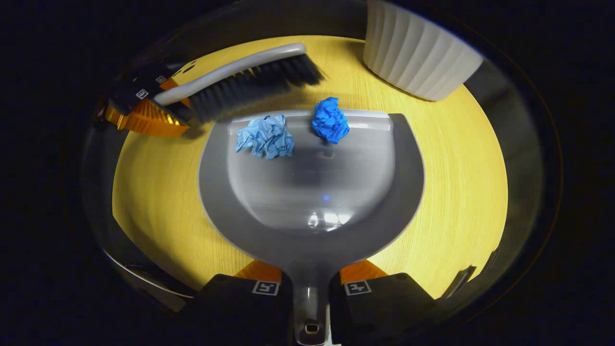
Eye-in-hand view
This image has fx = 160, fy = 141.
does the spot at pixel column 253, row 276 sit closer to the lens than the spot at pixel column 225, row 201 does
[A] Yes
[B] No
A

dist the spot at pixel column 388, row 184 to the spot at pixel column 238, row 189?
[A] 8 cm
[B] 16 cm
B

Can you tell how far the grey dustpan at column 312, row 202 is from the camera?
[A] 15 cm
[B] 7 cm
A

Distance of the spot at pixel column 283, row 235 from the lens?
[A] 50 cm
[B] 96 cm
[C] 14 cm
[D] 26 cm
C

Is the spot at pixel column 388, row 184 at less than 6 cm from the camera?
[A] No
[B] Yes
A

